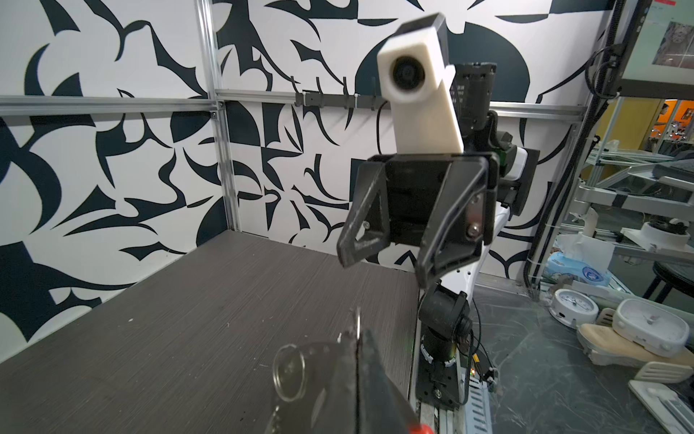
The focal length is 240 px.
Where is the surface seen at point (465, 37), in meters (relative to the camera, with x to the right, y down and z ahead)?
(0.257, -0.375, 0.571)

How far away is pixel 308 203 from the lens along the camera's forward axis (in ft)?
2.78

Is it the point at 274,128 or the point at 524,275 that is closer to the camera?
the point at 524,275

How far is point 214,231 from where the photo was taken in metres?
0.90

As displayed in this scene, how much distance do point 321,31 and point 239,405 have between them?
0.80 m

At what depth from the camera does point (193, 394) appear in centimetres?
40.6

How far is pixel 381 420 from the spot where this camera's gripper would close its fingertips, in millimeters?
38

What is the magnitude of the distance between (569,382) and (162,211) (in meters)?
1.04

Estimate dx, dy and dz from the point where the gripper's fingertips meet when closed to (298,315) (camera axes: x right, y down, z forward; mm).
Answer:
(-133, 185, 473)

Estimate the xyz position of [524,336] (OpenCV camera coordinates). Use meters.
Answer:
(0.372, 0.268, 0.537)

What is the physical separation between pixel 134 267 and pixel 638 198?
1.24 m

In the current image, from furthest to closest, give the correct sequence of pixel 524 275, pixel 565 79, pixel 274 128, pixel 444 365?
pixel 274 128
pixel 524 275
pixel 565 79
pixel 444 365

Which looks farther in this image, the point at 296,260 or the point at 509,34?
the point at 296,260

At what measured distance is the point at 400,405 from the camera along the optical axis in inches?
2.55

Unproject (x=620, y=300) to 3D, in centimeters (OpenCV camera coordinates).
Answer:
(60.1, 19.8, 54.9)

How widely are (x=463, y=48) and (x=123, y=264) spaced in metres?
1.00

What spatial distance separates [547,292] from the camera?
65.6 centimetres

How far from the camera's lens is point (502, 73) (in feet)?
1.88

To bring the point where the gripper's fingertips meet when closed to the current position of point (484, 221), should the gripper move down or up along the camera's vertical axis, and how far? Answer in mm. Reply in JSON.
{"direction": "up", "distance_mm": 42}

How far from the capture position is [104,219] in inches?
22.95

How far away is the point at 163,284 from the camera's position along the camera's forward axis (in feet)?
2.10

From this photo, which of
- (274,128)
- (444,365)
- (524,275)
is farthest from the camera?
(274,128)

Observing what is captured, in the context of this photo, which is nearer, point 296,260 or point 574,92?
point 574,92

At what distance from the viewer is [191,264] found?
71.5 centimetres

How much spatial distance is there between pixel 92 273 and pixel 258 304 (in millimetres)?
394

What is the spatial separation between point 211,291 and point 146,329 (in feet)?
0.45

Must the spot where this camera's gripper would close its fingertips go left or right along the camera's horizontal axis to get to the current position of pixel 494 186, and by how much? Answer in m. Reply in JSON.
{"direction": "right", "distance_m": 0.095}
